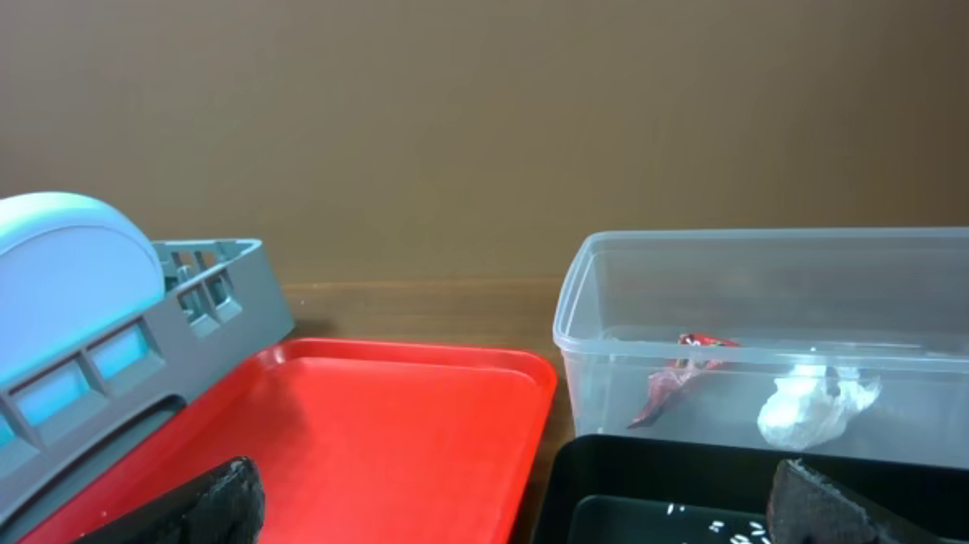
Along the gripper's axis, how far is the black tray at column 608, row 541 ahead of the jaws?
13.8 cm.
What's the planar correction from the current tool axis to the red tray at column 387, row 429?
9.9 cm left / 19.2 cm down.
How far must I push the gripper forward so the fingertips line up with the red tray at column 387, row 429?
24.9 cm.
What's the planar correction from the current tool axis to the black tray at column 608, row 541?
5.2 cm right / 17.9 cm down.
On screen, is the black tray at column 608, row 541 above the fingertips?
No.
